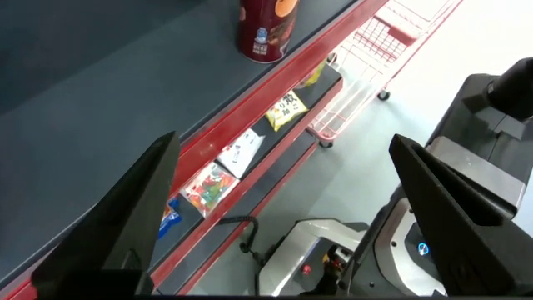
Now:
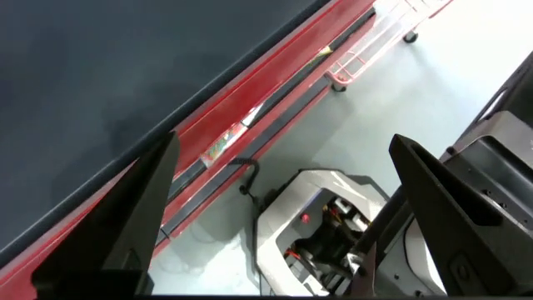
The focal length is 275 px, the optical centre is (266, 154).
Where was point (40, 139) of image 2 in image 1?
[75, 168]
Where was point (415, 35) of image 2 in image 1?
[387, 93]
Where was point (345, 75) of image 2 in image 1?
[329, 132]
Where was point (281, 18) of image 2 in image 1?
[244, 79]
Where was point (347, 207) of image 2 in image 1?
[348, 255]
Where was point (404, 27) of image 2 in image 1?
[375, 87]
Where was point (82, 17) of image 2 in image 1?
[108, 88]
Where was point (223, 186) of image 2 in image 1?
[223, 245]
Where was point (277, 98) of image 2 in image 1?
[265, 152]
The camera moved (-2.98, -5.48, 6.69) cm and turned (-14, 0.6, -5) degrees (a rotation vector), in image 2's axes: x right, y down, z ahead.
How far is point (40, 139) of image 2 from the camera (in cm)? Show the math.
In image 1: (75, 168)
Lens distortion: small
Corrected for the turn = (75, 168) rotated by (14, -0.6, 5) degrees = (68, 82)
Shift in y = 82 - 139 = -57 px
Pixels from centre = 82 - 154 = -72 px
Depth = (focal length * move down - pixels from centre * move ahead) / shift = (275 * (-5.48) - (-72) * 6.69) / (-57) = (-1507 - (-481.68)) / (-57) = -1025.32 / (-57) = 18.0 cm
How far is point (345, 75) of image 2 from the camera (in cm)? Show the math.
In image 1: (329, 132)
Lens distortion: small
Corrected for the turn = (329, 132) rotated by (14, -0.6, 5) degrees = (334, 68)
Shift in x = 334 - 345 = -11 px
Pixels from centre = 334 - 266 = 68 px
Depth = (focal length * move right - pixels from centre * move ahead) / shift = (275 * (-2.98) - 68 * 6.69) / (-11) = (-819.5 - 454.92) / (-11) = -1274.42 / (-11) = 115.9 cm
